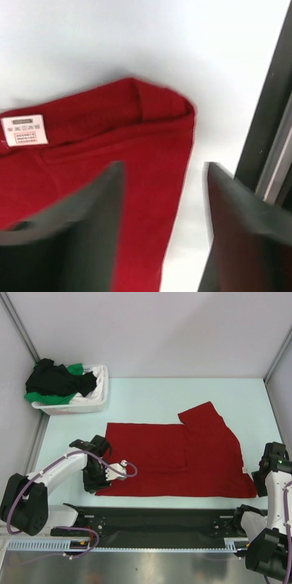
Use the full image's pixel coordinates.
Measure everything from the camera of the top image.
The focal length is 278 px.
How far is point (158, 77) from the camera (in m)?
0.21
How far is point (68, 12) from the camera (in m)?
0.19
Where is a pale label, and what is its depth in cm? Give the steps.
Pixel: (23, 131)
Edges: (23, 116), (25, 145)
Size in the image = sqrt((25 - 23)**2 + (145 - 116)**2) = 29 px
Physical size ~ 2.4 cm
Depth = focal length * physical size / size in the image = 278 * 2.4 / 29 = 23.0 cm
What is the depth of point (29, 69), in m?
0.21
